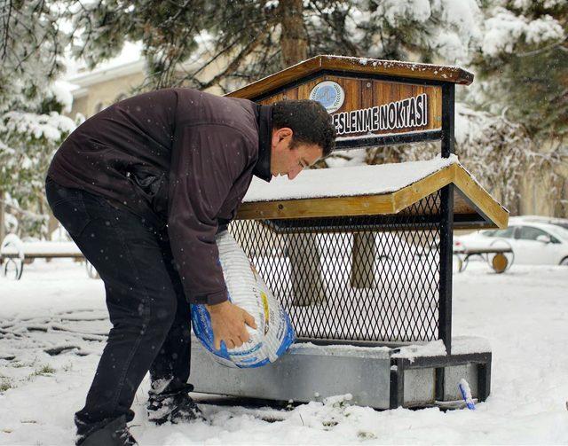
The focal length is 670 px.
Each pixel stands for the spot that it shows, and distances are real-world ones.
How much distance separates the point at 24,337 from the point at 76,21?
13.7ft

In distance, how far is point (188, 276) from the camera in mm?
2436

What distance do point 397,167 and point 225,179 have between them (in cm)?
127

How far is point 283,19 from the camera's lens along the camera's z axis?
24.9 feet

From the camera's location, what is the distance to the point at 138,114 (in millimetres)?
2666

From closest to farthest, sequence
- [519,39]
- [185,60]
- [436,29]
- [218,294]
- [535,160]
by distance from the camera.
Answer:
[218,294] → [436,29] → [185,60] → [519,39] → [535,160]

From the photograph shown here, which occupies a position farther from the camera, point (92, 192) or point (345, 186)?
point (345, 186)

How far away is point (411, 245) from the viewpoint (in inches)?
143

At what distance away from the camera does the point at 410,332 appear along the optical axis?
377cm

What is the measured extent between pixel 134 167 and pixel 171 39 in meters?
5.86

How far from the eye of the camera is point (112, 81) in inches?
1244

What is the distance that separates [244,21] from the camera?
8125 mm

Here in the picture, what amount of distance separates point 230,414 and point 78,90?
31.8 m

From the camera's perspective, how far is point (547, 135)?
1240cm

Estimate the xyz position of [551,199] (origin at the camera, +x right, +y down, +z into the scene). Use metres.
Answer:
(7.43, -0.67, 18.48)

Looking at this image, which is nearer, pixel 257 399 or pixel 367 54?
pixel 257 399

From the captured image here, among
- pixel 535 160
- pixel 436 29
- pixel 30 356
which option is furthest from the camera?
pixel 535 160

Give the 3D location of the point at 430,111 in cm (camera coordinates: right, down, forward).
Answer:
(75, -57, 341)

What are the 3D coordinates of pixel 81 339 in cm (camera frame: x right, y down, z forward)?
(-174, 100, 571)

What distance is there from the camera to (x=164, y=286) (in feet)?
8.55

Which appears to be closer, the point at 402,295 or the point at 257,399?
the point at 257,399

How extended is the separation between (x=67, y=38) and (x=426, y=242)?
6.00 meters

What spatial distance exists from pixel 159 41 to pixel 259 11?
50.2 inches
